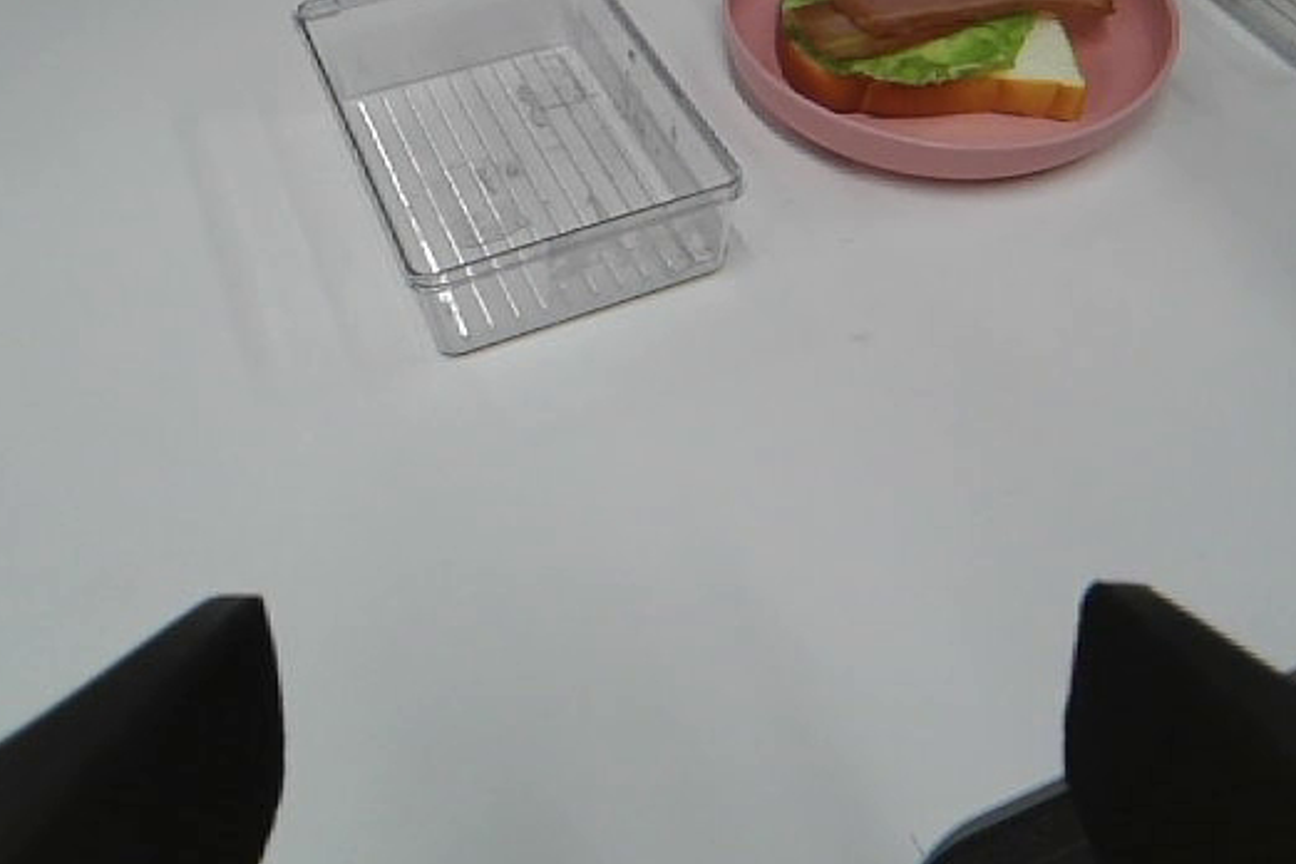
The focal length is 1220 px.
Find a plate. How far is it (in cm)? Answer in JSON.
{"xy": [1130, 48], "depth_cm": 57.2}
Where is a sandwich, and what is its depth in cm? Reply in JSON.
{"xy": [900, 28], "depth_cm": 55.4}
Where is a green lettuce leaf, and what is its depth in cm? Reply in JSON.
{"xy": [981, 48], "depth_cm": 55.5}
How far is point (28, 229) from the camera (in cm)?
51.8
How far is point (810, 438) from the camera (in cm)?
44.5
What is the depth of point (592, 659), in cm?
38.8
